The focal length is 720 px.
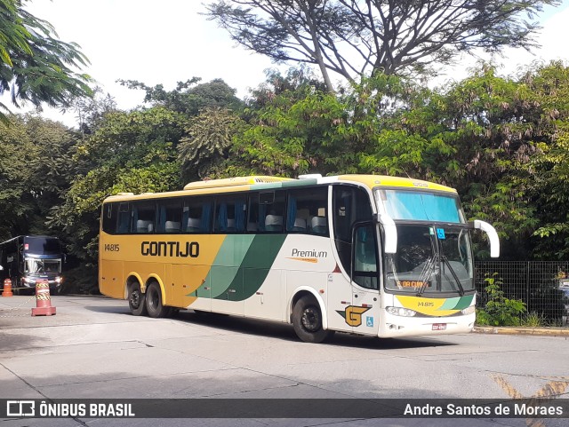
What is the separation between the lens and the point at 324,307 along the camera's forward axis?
14.8 m

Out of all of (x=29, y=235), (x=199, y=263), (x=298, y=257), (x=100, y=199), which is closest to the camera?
(x=298, y=257)

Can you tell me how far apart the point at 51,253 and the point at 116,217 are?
2212cm

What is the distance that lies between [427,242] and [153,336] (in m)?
6.41

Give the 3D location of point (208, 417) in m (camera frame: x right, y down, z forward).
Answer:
(-0.83, 2.24, 7.90)

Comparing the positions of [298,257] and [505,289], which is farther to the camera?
[505,289]

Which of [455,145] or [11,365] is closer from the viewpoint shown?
[11,365]

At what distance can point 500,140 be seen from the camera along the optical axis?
20.7m

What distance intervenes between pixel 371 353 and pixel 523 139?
389 inches

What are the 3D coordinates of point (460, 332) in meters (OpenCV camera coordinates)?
(3.54, 2.39, 14.44)

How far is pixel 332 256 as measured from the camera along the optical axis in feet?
47.9

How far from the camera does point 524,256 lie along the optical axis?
20.9 metres

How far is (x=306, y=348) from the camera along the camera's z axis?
14.1 m

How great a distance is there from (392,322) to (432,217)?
233cm

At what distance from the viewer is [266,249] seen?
16.4 m

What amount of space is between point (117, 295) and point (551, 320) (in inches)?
492

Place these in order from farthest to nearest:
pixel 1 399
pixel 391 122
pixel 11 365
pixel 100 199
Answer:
pixel 100 199, pixel 391 122, pixel 11 365, pixel 1 399

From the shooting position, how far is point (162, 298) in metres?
20.0

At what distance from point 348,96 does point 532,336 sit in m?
10.4

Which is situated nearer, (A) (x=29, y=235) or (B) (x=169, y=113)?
(B) (x=169, y=113)

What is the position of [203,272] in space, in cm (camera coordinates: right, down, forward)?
(-208, 153, 1844)

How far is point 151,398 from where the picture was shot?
905 centimetres

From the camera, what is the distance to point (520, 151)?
20.0m
